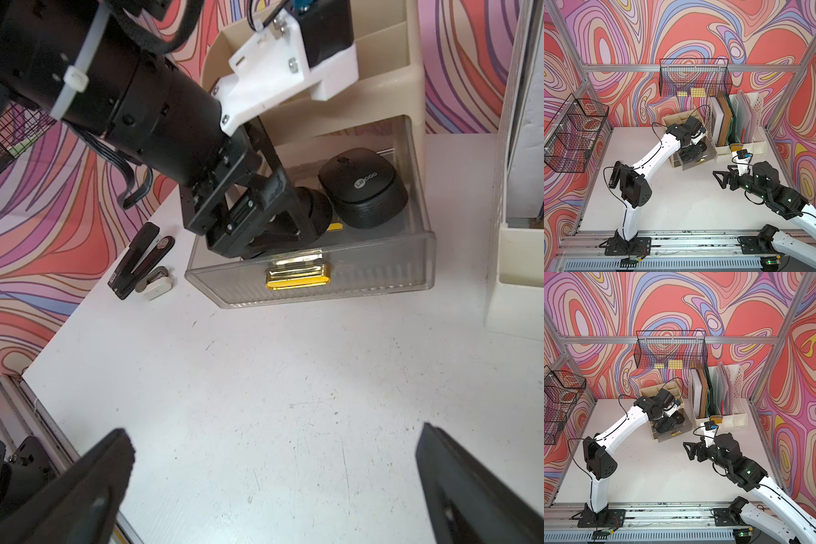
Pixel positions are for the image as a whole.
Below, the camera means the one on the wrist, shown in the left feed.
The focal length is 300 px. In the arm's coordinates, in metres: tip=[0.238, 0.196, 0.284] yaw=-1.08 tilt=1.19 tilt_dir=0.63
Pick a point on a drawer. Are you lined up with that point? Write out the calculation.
Drawer: pixel (376, 277)
Where the gripper would land, going straight down: (376, 515)
Error right in the image ≈ 0.043 m
Error up in the image ≈ 0.127 m
Image right, in the arm's axes = (cos(yaw), sin(yaw)) = (cos(-1.08), sin(-1.08)) = (0.471, -0.882)
Image up, in the arm's axes = (-sin(yaw), cos(yaw)) = (0.882, 0.471)
Move = error right × image right + error up × image up = 0.043 × (0.471, -0.882) + 0.127 × (0.882, 0.471) = (0.132, 0.022) m
Goal = tip + move = (0.238, 0.196) + (0.132, 0.022) = (0.370, 0.218) m
Length of the move = √(0.132² + 0.022²) = 0.134 m
Lined up (within 0.02 m)? 0.134 ≥ 0.02, so no
